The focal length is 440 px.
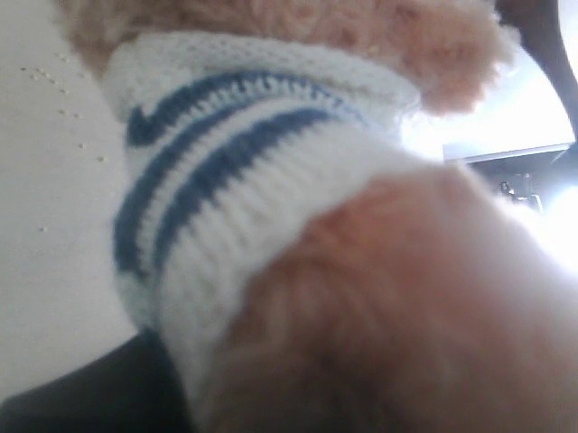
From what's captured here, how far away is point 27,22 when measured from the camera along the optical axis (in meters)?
0.17

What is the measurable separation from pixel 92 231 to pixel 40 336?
0.142ft

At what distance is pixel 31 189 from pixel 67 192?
0.048 feet

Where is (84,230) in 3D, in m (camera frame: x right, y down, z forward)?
(-0.080, 0.013, 0.177)

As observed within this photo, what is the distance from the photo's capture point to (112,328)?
0.18 m

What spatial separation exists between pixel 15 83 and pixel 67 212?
4.9 centimetres

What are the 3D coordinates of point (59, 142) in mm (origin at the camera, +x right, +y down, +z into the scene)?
(-87, -21, 172)

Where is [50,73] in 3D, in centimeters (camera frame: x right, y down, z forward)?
(-9.1, -4.7, 17.2)

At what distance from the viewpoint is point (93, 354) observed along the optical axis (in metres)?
0.17

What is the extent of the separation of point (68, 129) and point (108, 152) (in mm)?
20

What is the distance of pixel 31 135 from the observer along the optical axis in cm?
16.2

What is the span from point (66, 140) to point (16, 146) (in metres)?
0.02

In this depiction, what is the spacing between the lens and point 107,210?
18.9 cm

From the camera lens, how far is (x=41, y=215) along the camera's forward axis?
0.16 metres

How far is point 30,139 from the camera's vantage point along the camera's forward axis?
0.530 ft

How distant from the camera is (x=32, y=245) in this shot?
0.513ft

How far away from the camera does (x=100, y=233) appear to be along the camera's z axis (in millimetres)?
184

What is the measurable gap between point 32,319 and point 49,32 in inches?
4.24
